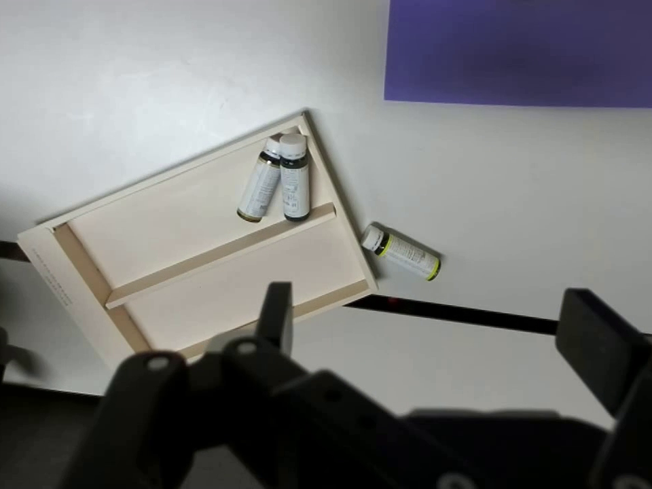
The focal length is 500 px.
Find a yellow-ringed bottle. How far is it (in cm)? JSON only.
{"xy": [404, 253], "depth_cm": 46.9}
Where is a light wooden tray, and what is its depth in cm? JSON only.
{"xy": [62, 288], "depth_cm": 46.9}
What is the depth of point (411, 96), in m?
0.436
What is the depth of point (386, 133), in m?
0.449
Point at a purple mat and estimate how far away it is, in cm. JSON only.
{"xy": [530, 62], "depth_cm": 42.8}
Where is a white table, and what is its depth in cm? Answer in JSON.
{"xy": [543, 204], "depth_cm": 47.7}
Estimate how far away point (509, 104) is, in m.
0.441
